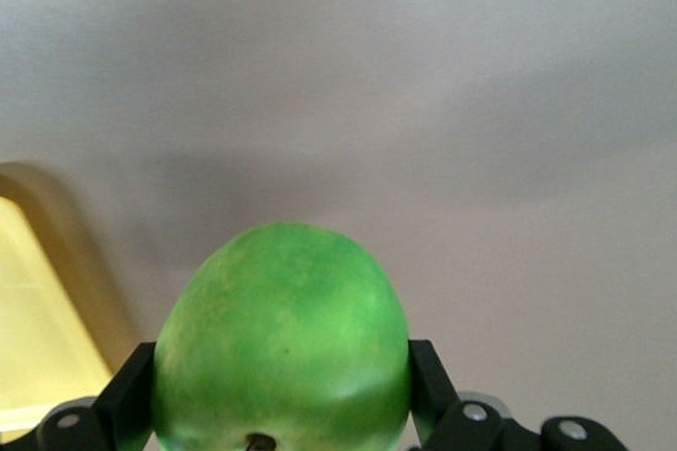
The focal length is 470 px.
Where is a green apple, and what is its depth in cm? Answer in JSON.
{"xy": [282, 352], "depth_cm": 11.8}
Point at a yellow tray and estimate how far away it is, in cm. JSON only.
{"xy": [11, 352], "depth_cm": 37.5}
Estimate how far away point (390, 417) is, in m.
0.13
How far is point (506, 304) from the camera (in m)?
0.34
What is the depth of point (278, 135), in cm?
29.1
